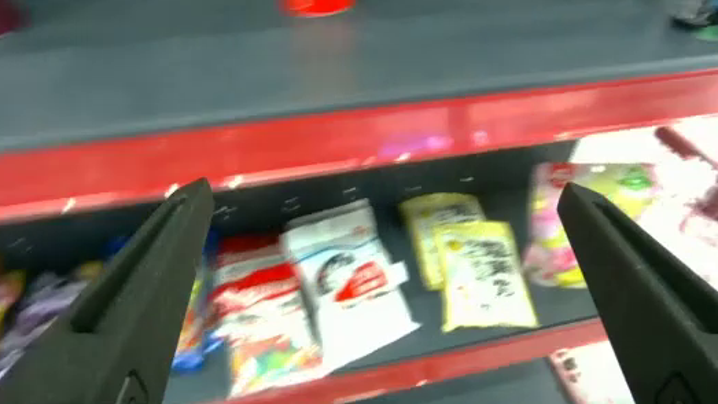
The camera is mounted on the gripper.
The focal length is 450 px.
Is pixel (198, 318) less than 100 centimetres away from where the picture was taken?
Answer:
Yes.
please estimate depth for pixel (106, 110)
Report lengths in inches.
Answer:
12.0 inches.
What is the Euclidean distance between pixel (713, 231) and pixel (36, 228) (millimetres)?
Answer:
1001 millimetres.
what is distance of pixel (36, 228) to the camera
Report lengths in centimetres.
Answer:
68.6 centimetres.
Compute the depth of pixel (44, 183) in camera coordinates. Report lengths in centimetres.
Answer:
28.2 centimetres.
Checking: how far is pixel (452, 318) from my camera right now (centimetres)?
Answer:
63.7 centimetres.
